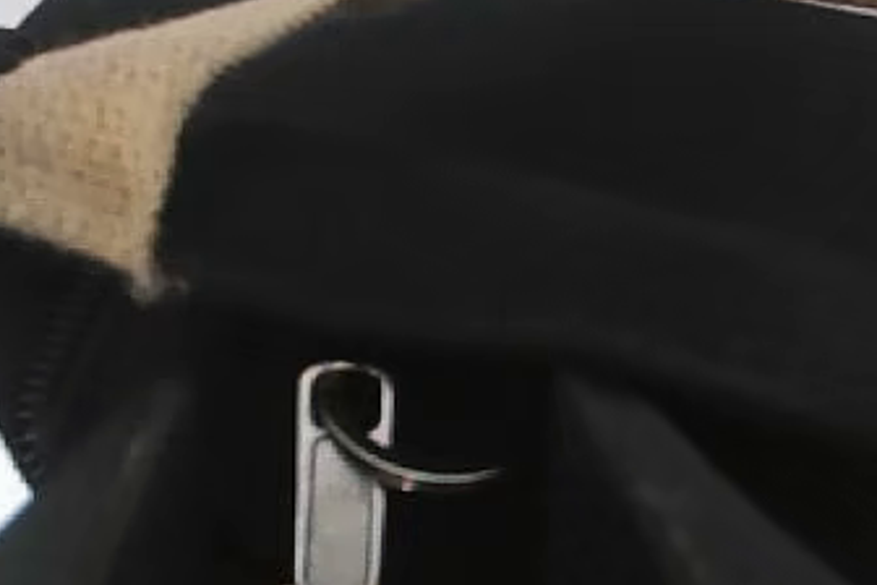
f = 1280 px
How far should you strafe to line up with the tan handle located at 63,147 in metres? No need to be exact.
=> About 0.03m left, I think.
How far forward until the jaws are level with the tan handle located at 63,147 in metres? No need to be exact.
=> Close to 0.01m.
